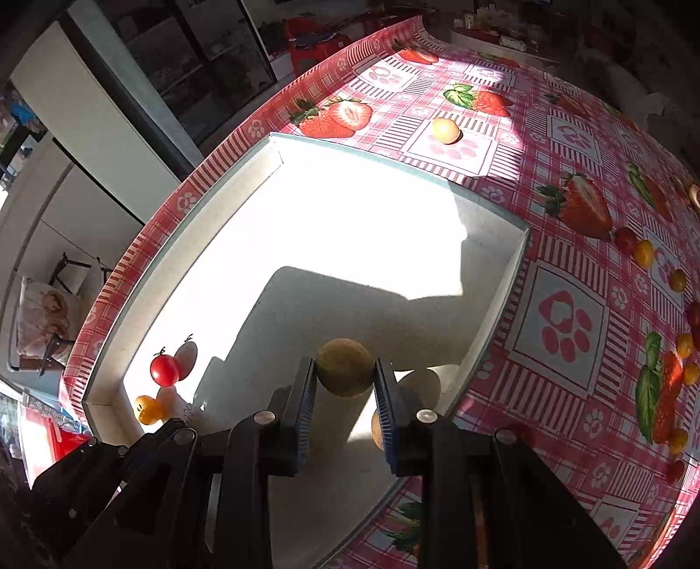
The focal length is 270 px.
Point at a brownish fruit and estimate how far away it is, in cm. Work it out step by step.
Position in the image: (344, 362)
Edge pixels: (344, 338), (344, 396)
Apparent size = 396 - 338 = 58 px
Physical size ~ 2.6 cm
Depth = focal length * physical size / apparent size = 270 * 2.6 / 58 = 12.1 cm
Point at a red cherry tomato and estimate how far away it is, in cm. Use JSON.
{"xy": [164, 366], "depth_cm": 14.4}
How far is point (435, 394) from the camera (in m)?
0.128
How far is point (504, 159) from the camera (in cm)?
18.1
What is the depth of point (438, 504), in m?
0.043
